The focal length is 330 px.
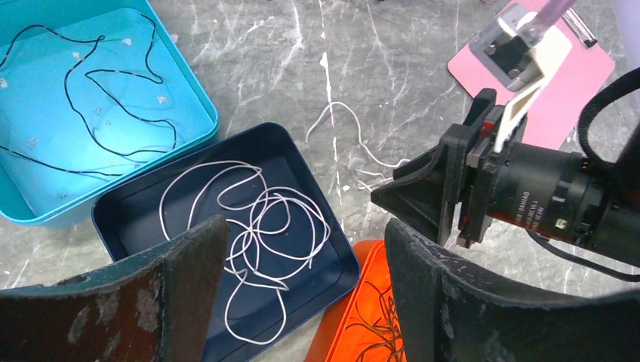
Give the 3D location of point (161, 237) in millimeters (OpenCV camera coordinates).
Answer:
(-155, 54, 320)

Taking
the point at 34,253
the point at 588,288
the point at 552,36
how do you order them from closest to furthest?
the point at 552,36 < the point at 34,253 < the point at 588,288

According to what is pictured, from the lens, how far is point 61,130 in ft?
1.021

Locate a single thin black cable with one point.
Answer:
(113, 98)

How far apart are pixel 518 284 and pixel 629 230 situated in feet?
0.521

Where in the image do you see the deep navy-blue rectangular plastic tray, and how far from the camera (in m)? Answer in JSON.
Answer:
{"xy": [113, 214], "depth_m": 0.303}

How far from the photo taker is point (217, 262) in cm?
13.3

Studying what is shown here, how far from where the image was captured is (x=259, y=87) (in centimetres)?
38.1

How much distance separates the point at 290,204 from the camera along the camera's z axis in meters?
0.364

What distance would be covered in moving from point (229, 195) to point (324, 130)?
0.448 feet

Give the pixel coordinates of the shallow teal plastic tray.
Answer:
(204,113)

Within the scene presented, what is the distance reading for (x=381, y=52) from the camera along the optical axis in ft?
1.450

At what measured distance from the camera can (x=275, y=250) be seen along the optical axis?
35.0cm

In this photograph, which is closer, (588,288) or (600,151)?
(588,288)

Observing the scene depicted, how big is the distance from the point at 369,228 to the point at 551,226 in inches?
8.16

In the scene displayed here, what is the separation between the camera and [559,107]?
52.3 cm

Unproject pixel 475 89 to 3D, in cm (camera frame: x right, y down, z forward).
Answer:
(22.9, -13.8, 47.6)

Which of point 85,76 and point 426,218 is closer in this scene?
point 426,218

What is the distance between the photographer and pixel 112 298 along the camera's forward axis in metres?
0.065

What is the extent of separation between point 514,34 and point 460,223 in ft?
0.436
